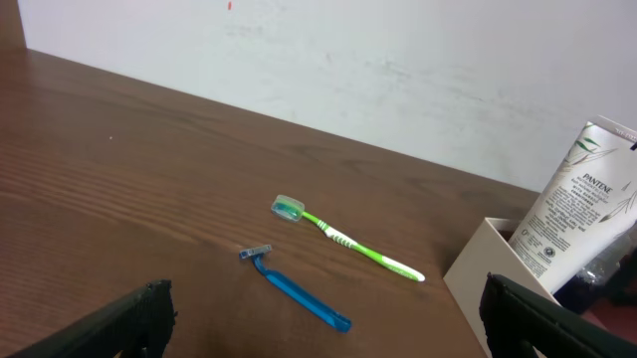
Q1. what sideways move puts the gripper in line with the toothbrush at column 289, row 208? Use m. Just the number. Count left as positive.
A1. +0.036

Q2. After a 0.59 m push forward along its pointing axis, is the end effector still shy of the toothbrush at column 289, row 208?
A2. no

Q3. How far left/right must the TCP travel to sit in line with the white tube at column 582, row 213? Use m. Just the number. Positive means left.
A3. -0.197

Q4. How far should the end effector advance along its axis to be level with the white tube at column 582, row 213? Use m. Just the number.
A4. 0.134

